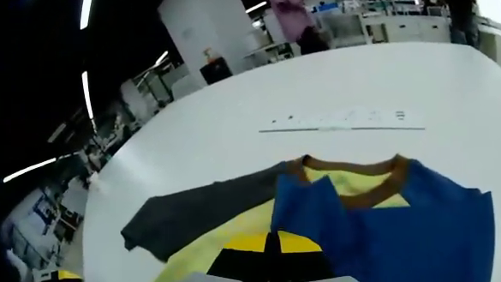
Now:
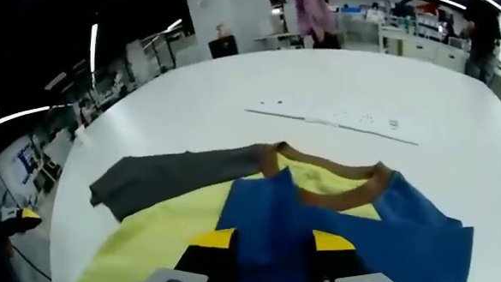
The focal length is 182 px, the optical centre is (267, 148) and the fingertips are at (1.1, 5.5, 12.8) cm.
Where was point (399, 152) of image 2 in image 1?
[411, 140]
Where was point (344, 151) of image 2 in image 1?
[362, 151]
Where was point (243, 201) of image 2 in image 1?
[289, 217]
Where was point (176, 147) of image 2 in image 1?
[202, 180]
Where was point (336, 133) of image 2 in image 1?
[350, 136]
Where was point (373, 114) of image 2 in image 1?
[379, 109]
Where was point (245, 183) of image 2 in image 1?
[286, 199]
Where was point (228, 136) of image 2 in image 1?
[251, 160]
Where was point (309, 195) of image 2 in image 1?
[342, 198]
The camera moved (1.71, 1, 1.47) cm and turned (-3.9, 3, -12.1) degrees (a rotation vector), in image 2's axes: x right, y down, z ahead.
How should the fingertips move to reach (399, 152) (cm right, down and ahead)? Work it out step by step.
In image 1: (411, 140)
Lens distortion: too large to triangulate
Depth by eye ~ 17.4 cm
Right of the camera ~ 15.5 cm
Down from the camera ~ 0.4 cm
From the fingertips = (right, down, depth) - fingertips = (15.5, 0.4, 17.4) - (1.1, 5.5, 12.8) = (14.4, -5.1, 4.6) cm
Is that point where the fingertips would close? no
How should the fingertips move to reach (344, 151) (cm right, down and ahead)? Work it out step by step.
In image 1: (362, 151)
Lens distortion: small
Without the rotation = (362, 151) rotated by (3.9, -3, 12.1) degrees = (349, 157)
Parallax in y = 157 - 151 = 6 px, too small to triangulate
Depth by eye ~ 19.7 cm
Right of the camera ~ 8.9 cm
Down from the camera ~ 0.3 cm
From the fingertips = (right, down, depth) - fingertips = (8.9, 0.3, 19.7) - (1.1, 5.5, 12.8) = (7.8, -5.2, 6.9) cm
Is that point where the fingertips would close? no
